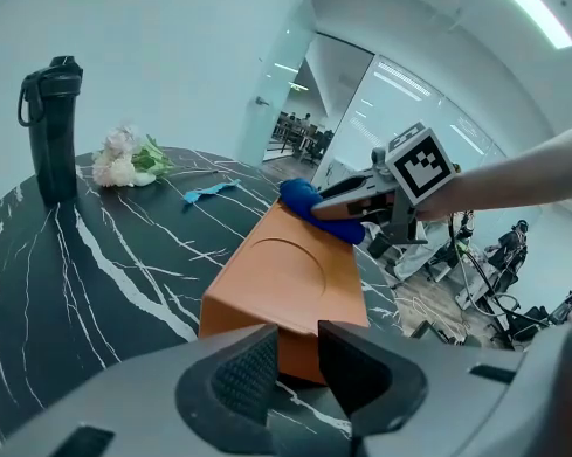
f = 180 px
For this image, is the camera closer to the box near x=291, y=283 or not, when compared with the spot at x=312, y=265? Yes
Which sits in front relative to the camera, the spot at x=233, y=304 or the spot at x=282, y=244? The spot at x=233, y=304
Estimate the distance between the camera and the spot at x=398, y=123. 2065 millimetres
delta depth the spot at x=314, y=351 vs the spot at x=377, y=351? 62 millimetres
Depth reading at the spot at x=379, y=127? 2175 millimetres
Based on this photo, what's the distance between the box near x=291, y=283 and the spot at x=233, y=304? 57 millimetres
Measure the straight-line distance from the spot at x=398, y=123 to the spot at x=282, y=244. 2907 millimetres
